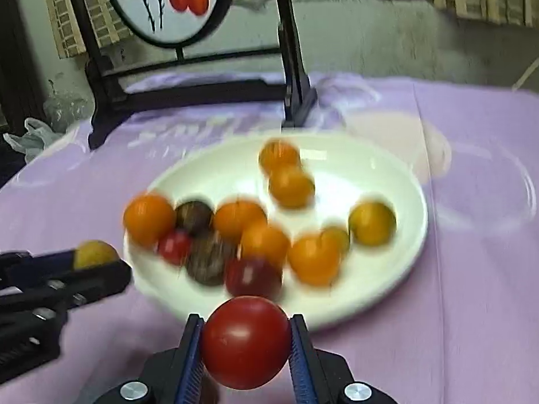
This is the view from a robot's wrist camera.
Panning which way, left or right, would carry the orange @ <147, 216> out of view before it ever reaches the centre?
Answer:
Right
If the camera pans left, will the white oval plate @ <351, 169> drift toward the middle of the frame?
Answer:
No
